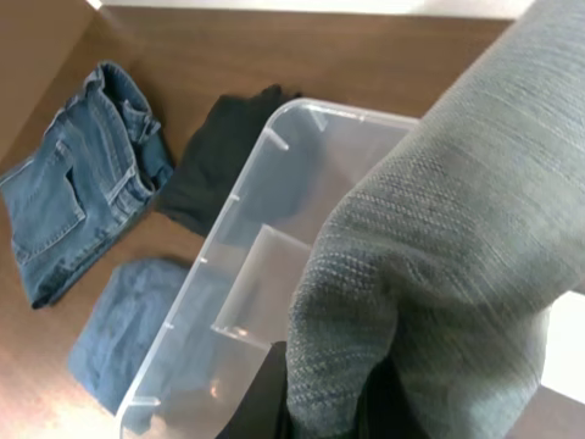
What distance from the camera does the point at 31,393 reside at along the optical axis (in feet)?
1.67

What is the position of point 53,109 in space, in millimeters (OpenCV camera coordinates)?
(-450, -208, 751)

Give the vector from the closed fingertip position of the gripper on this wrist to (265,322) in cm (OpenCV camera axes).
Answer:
(-2.6, 5.4, 24.6)

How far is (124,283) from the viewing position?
45.0 centimetres

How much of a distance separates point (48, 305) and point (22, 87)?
463 millimetres

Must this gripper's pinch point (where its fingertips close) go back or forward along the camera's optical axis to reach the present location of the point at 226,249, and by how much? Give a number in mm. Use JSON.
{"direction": "forward", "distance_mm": 202}

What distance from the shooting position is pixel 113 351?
409mm

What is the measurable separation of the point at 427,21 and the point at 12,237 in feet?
2.10

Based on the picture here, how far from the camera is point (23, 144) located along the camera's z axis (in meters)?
0.75

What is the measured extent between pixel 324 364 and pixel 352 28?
0.50 m

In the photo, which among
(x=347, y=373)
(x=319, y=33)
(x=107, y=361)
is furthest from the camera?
(x=319, y=33)

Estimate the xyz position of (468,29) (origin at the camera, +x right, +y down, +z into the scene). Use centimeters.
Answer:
(18.8, -20.2, 41.3)

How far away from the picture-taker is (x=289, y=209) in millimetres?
331

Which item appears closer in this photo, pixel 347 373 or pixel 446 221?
pixel 347 373

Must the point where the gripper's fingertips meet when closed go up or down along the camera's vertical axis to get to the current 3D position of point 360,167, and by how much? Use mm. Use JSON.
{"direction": "up", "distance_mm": 78}

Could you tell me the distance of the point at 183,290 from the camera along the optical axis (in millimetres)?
283

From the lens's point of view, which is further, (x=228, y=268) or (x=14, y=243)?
(x=14, y=243)

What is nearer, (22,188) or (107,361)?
(107,361)

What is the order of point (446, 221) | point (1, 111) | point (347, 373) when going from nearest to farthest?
1. point (347, 373)
2. point (446, 221)
3. point (1, 111)

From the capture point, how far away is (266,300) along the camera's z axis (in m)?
0.34

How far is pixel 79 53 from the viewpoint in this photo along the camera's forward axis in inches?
30.92

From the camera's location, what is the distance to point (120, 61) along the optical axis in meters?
0.70

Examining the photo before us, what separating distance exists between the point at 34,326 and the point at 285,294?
0.41 m

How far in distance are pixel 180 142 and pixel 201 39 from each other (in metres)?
0.19

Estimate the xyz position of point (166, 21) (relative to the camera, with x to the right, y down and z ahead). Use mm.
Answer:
(-217, -342, 684)

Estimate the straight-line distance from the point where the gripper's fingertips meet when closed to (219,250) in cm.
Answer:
20.6
